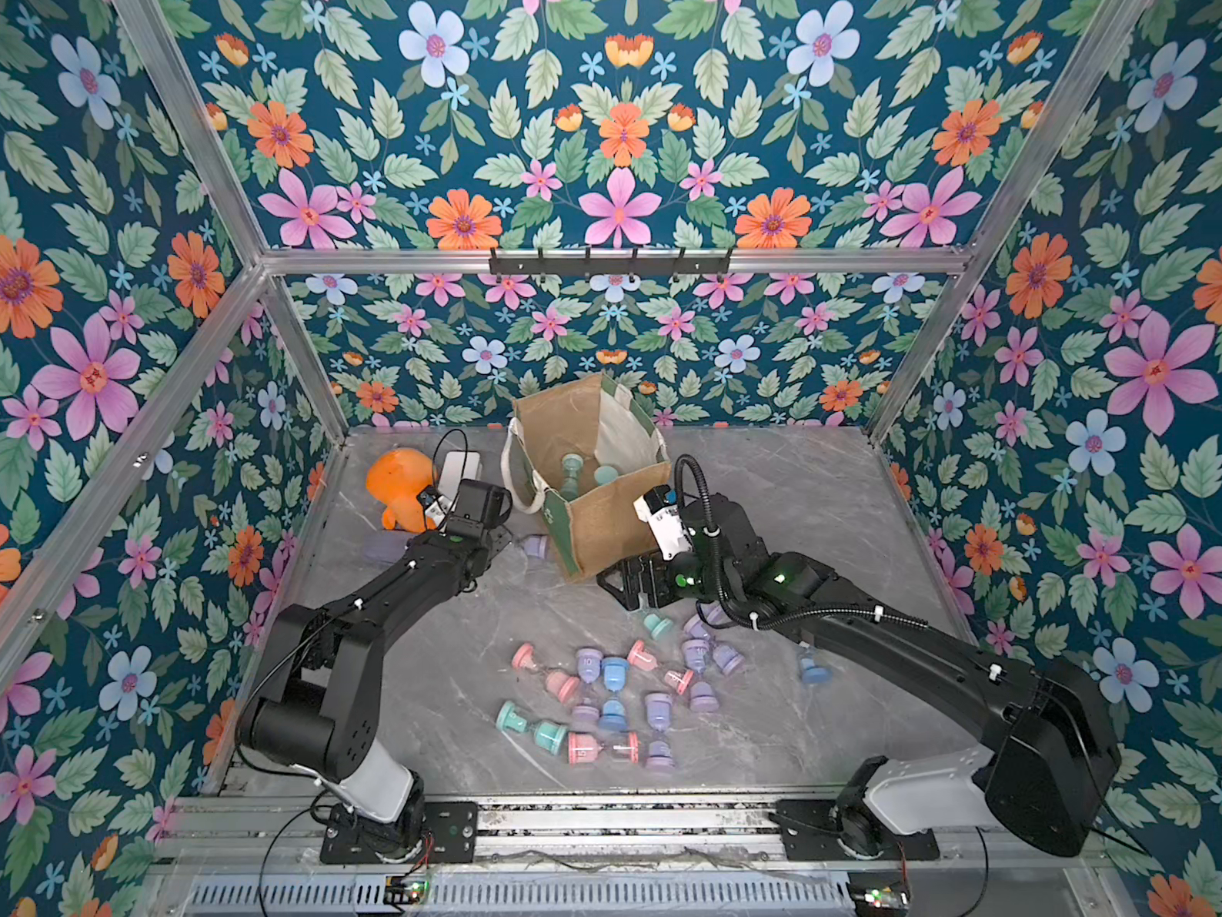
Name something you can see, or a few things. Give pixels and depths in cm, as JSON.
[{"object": "purple hourglass", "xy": [589, 659], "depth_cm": 87.1}, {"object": "teal hourglass near bag", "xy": [572, 462], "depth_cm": 112.3}, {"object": "blue hourglass", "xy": [614, 669], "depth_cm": 87.7}, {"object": "black hook rail", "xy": [702, 266], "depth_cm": 93.5}, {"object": "purple hourglass right pair", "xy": [726, 659], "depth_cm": 87.7}]
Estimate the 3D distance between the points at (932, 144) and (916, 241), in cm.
15.8
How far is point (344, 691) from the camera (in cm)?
45.2
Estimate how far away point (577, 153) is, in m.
0.829
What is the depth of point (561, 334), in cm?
108.1
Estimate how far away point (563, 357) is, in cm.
112.6
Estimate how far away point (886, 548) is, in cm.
104.7
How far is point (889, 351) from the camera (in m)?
1.118
